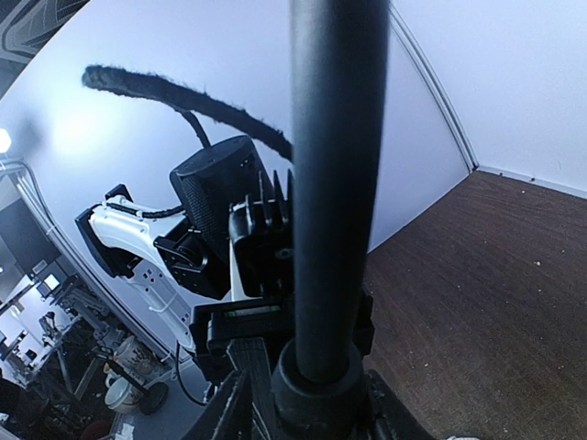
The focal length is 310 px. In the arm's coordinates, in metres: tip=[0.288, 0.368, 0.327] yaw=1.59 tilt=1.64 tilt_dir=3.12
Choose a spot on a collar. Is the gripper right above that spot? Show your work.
Collar: pixel (321, 385)
Spot straight below the gripper: below the image
Offset right in the image ≈ 0.018 m
Offset up in the image ≈ -0.022 m (measured in the arm's xy plane; from this camera angle, the point appears above the landing spot)
Image right, in the arm's axes = (cos(yaw), sin(yaw)) = (cos(1.59), sin(1.59)) = (-0.019, 1.000)
Image up, in the arm's axes = (-sin(yaw), cos(yaw)) = (-1.000, -0.019)
Move = offset right * image right + offset up * image up = 0.018 * (-0.019, 1.000) + (-0.022) * (-1.000, -0.019) = (0.022, 0.018) m
New position = tip + move = (0.288, 0.368) + (0.022, 0.018) = (0.310, 0.386) m
Length of the move = sqrt(0.022^2 + 0.018^2) = 0.028 m
Lined up (within 0.02 m)? 0.028 >= 0.02, so no
